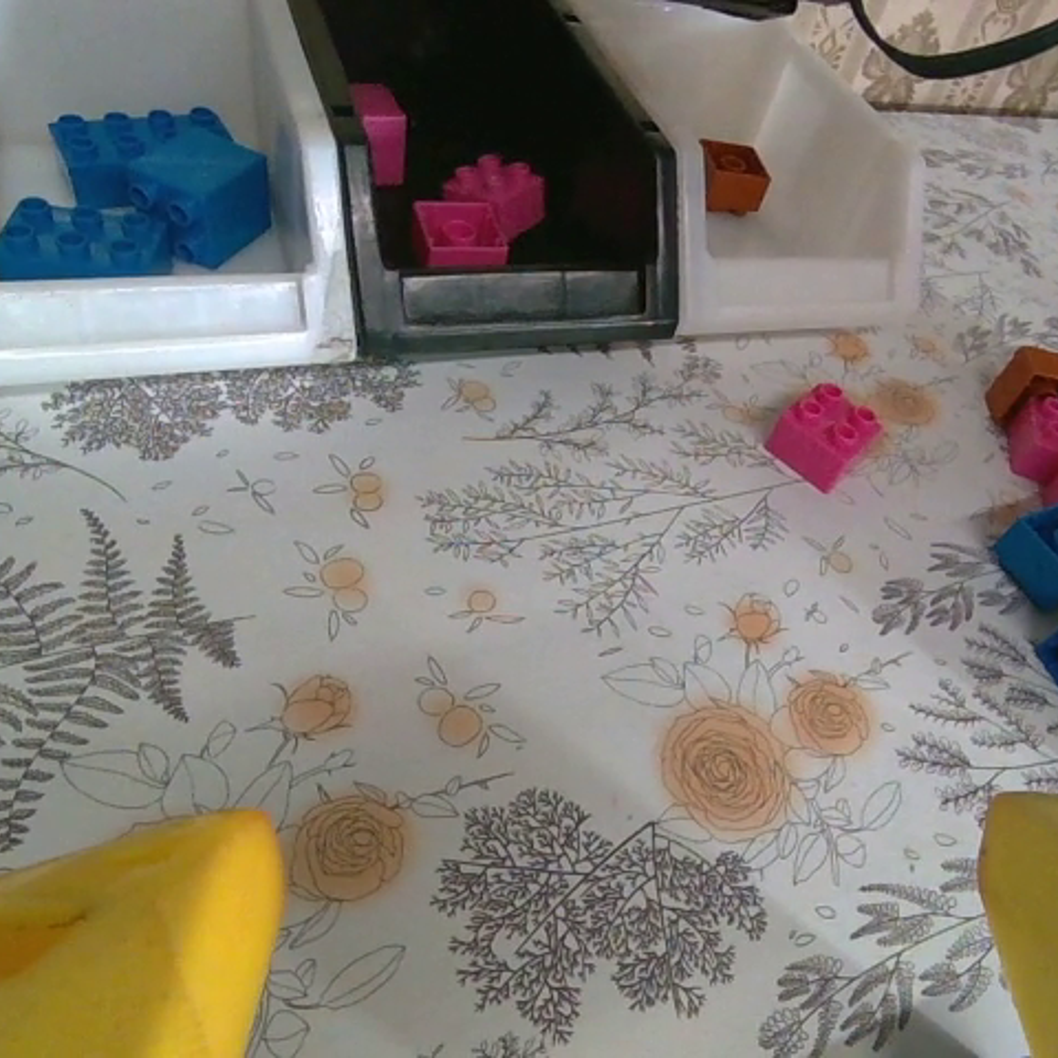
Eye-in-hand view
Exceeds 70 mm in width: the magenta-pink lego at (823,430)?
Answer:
No.
